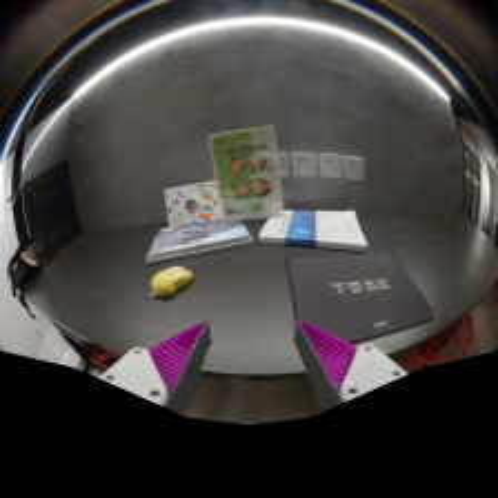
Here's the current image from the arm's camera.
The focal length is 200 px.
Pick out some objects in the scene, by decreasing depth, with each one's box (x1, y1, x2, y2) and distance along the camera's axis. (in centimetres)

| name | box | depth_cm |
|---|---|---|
| white patterned card | [165, 180, 222, 227] | 69.6 |
| white wall socket | [291, 151, 316, 178] | 64.1 |
| white wall socket | [278, 151, 291, 178] | 64.1 |
| white wall socket | [318, 153, 345, 178] | 63.4 |
| white wall socket | [345, 156, 365, 180] | 62.5 |
| green sign | [209, 127, 282, 220] | 58.5 |
| white paper stack | [258, 211, 367, 251] | 53.5 |
| yellow plush toy | [151, 267, 193, 298] | 36.2 |
| black laptop | [289, 253, 434, 342] | 31.5 |

